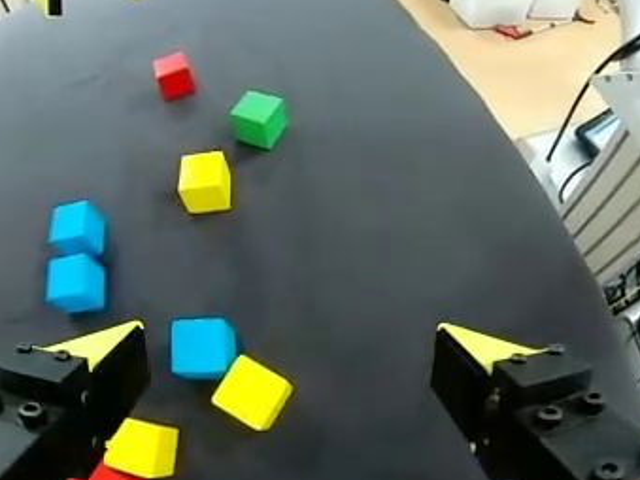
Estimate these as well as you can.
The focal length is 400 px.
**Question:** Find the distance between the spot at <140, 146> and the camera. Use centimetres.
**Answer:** The camera is 31.0 cm from the spot at <140, 146>.

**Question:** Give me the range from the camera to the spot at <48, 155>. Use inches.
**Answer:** Depth: 12.3 in.

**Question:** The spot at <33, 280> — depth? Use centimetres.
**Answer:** Somewhere near 25.1 cm.

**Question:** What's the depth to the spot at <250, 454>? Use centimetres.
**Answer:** 20.1 cm from the camera.

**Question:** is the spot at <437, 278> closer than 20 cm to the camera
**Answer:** no

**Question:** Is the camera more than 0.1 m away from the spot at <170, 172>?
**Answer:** yes

